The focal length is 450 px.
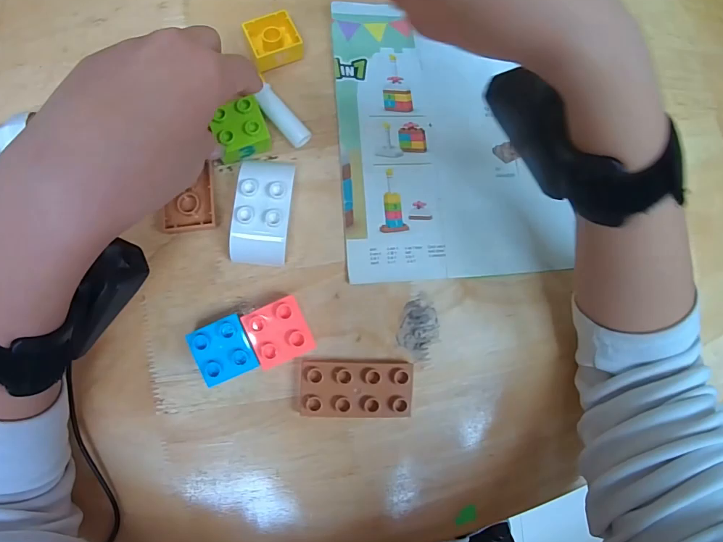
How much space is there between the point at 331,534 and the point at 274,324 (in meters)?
0.137

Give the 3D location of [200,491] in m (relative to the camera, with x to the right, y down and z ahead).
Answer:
(-0.093, 0.134, 0.232)

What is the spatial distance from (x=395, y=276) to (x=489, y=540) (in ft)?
0.897

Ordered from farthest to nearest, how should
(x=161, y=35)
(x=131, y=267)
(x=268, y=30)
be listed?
1. (x=268, y=30)
2. (x=131, y=267)
3. (x=161, y=35)

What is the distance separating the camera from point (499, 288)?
10.75 inches

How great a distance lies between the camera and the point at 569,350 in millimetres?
274

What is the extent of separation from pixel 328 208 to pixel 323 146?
0.133 ft

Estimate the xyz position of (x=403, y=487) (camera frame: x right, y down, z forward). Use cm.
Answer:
(2.7, 13.0, 24.6)

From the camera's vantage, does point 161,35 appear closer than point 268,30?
Yes

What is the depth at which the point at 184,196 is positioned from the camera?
0.809 ft

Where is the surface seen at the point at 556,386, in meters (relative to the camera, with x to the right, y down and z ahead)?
(0.131, 0.077, 0.270)

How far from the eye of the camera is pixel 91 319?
0.571 ft

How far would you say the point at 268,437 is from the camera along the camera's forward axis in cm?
24.2

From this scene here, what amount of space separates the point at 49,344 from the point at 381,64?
26.0 cm

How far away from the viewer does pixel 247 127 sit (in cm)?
24.5

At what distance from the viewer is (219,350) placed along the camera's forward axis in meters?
0.226

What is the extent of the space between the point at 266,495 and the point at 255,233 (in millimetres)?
155

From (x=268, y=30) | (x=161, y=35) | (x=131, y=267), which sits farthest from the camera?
(x=268, y=30)

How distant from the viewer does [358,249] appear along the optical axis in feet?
0.868

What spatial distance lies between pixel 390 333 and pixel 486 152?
0.436 feet

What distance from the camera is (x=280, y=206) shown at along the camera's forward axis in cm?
24.2

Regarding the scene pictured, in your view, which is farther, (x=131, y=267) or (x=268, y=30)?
(x=268, y=30)
